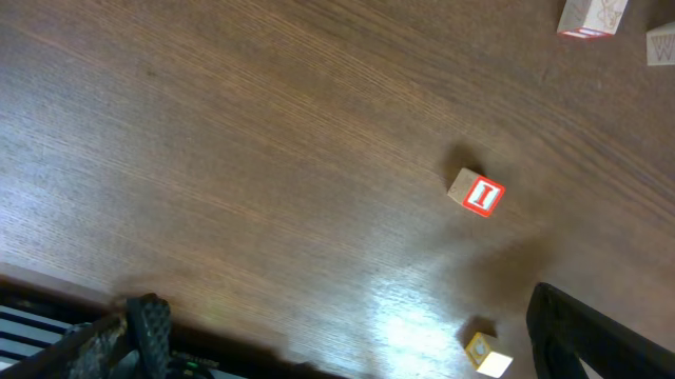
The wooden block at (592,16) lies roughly 309 mm from the fingertips.
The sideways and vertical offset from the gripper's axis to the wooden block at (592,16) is 197 mm right and 78 mm up.
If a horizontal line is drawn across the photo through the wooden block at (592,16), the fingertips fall below it.
